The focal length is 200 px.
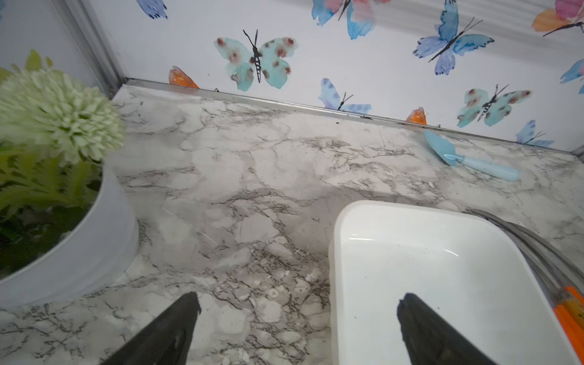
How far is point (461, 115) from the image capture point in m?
0.482

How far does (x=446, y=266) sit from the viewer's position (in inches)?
12.11

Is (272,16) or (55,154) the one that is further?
(272,16)

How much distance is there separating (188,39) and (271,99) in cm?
17.5

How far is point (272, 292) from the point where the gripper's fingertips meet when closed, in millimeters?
169

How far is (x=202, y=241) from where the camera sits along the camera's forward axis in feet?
0.856

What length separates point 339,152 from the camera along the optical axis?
391 mm

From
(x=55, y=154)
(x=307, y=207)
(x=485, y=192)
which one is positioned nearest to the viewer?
(x=55, y=154)

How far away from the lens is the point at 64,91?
13.1cm

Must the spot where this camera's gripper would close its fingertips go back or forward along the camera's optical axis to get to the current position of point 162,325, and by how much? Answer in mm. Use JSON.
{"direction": "back", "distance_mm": 23}

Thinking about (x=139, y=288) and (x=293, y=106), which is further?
(x=293, y=106)

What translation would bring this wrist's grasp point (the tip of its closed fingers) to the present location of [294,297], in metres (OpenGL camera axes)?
(0.001, -0.076, -0.153)

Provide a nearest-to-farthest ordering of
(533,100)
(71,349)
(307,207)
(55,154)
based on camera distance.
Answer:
(55,154) → (71,349) → (307,207) → (533,100)

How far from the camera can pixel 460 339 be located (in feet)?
0.198

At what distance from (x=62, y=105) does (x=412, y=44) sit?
477 millimetres

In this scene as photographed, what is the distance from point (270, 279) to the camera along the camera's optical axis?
0.830 ft

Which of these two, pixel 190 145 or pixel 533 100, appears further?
pixel 533 100

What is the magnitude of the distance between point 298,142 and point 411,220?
0.724ft

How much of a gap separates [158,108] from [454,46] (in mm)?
548

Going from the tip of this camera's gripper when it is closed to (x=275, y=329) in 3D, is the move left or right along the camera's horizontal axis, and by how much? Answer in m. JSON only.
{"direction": "left", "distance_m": 0.021}

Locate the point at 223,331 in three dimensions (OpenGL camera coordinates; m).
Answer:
(-0.075, -0.146, -0.218)

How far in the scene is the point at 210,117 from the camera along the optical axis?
0.375 m

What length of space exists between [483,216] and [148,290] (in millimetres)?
530

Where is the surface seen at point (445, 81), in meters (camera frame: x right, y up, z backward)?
(0.314, 0.203, -0.423)

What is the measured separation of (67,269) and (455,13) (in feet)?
1.895

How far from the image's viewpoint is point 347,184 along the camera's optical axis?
354 mm

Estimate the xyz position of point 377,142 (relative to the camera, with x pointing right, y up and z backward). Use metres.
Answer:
(0.174, 0.083, -0.427)
